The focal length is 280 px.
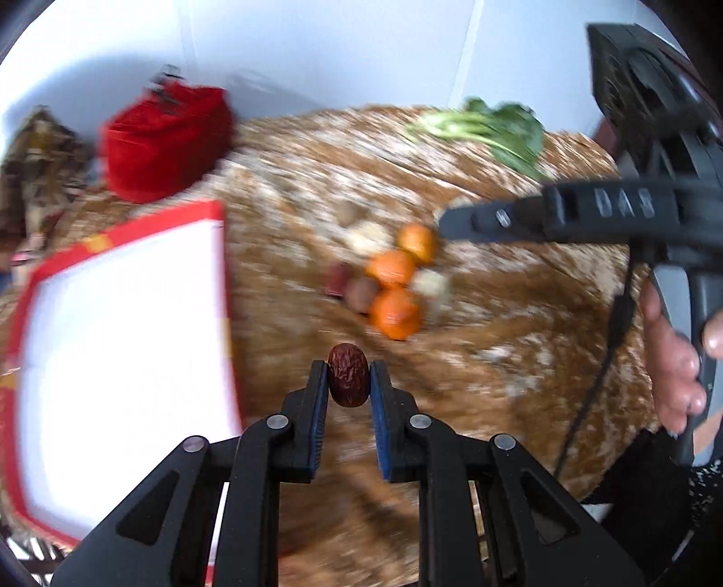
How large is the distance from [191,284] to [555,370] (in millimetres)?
295

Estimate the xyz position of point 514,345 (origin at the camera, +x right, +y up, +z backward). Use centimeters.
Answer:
(12.7, -3.7, -18.4)

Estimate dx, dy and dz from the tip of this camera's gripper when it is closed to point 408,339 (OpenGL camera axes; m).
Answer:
(0.041, 0.006, -0.057)

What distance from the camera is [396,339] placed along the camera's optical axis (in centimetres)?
18.8

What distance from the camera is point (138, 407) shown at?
13.9cm

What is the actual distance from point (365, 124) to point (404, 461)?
381mm

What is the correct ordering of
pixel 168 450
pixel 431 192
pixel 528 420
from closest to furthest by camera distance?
1. pixel 168 450
2. pixel 528 420
3. pixel 431 192

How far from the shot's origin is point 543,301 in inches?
7.91

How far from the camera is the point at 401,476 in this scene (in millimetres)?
63

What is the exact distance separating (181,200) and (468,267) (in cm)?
28.8

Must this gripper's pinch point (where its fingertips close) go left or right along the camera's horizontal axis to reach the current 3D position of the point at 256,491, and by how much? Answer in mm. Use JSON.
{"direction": "left", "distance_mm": 20}

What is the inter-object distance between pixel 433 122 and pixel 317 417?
39.3 centimetres

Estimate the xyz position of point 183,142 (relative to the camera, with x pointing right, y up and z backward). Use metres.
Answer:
(-0.163, 0.152, -0.207)

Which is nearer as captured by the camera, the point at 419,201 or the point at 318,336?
the point at 318,336

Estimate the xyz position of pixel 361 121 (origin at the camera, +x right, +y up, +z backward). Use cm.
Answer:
(1.7, 24.2, -32.9)

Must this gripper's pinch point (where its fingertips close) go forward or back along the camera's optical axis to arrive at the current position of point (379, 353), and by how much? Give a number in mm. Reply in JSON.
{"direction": "forward", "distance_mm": 52}

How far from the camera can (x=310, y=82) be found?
1.002 ft

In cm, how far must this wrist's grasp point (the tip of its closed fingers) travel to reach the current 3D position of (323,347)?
5.0

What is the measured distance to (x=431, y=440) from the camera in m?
0.07

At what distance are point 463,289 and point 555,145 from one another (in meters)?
0.42

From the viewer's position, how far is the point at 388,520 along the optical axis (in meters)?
0.12

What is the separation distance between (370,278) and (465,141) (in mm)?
286

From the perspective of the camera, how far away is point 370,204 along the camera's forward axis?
0.828 feet

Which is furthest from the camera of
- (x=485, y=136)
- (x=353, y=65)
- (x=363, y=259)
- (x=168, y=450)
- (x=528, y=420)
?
(x=485, y=136)

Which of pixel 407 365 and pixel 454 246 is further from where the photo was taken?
pixel 454 246

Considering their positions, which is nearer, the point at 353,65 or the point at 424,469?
the point at 424,469

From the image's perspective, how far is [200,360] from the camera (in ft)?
0.54
